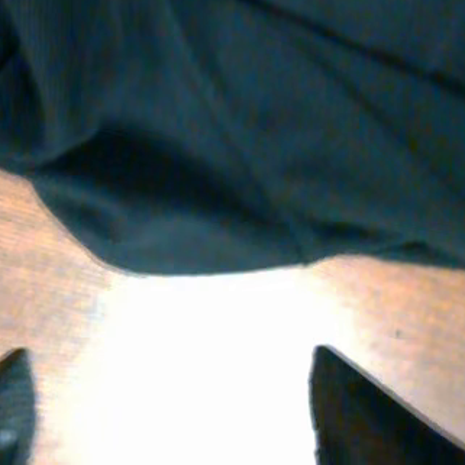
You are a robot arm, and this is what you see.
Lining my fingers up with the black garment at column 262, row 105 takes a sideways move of 3.3 centimeters right.
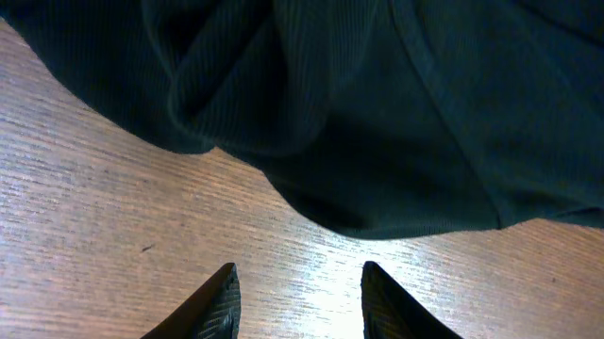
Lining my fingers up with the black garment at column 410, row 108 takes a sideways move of 4.4 centimeters right.
